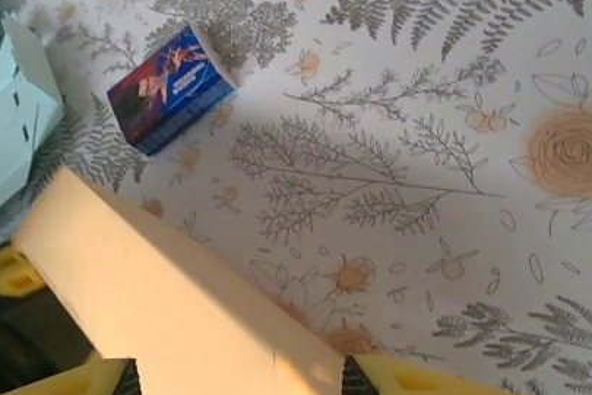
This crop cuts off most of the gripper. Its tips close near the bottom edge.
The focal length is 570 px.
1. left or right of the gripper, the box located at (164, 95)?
left
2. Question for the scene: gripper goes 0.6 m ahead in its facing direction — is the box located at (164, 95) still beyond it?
no
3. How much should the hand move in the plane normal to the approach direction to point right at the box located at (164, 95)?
0.043 m to the left / 0.040 m down
